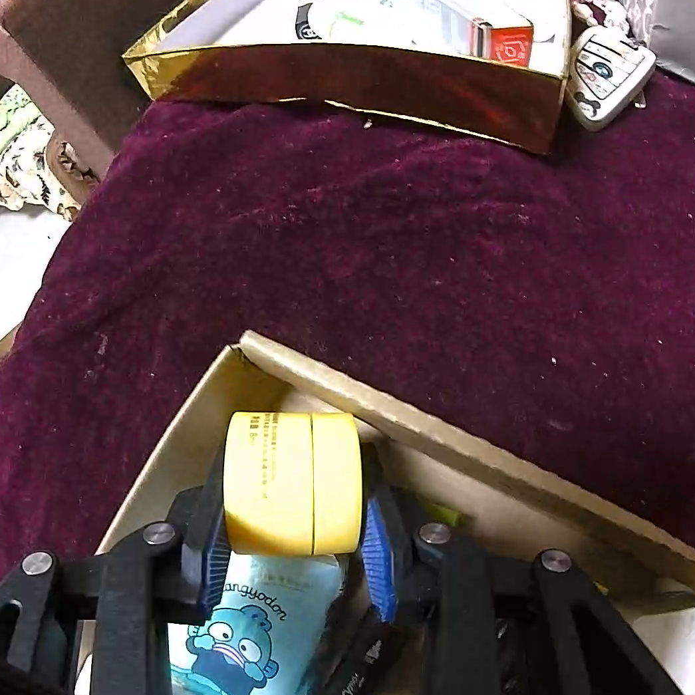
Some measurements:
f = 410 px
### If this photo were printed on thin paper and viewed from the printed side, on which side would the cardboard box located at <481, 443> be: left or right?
right

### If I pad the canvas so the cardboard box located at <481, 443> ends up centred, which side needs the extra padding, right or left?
right

